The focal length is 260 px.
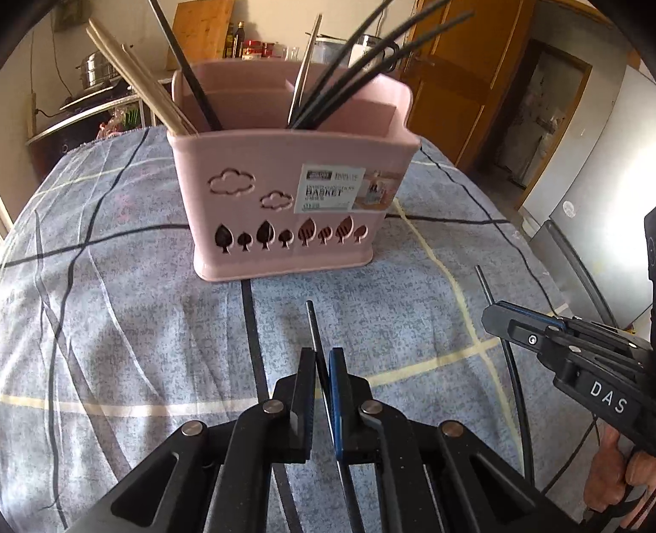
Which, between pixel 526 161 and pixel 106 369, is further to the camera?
pixel 526 161

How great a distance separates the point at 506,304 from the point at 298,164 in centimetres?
14.9

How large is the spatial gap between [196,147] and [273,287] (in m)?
0.109

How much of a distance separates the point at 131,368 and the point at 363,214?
0.187 m

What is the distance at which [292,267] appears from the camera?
0.197 meters

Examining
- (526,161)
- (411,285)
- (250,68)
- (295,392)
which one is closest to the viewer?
(295,392)

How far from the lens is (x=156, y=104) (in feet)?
0.272

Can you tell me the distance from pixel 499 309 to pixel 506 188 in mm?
3414

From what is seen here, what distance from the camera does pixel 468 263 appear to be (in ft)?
0.802

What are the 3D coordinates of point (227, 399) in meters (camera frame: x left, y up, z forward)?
(0.057, -0.075, 0.127)

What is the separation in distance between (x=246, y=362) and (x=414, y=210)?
239mm

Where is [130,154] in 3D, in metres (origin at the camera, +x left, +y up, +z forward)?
(0.294, 0.176, 0.283)

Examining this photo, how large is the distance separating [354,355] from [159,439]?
13.4 cm

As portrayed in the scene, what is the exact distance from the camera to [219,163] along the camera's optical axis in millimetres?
119

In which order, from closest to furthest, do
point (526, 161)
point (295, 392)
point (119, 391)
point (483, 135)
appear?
point (295, 392) → point (119, 391) → point (483, 135) → point (526, 161)

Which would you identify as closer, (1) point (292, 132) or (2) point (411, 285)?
(1) point (292, 132)

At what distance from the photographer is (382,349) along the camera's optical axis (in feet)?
0.551

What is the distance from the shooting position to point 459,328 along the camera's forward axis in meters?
0.190

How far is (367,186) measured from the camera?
15.9 cm

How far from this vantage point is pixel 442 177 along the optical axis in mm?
380

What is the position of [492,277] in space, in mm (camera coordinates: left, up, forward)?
(-174, -9, 239)

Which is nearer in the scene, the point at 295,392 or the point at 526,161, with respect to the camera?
the point at 295,392

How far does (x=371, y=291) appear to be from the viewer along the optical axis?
0.198m
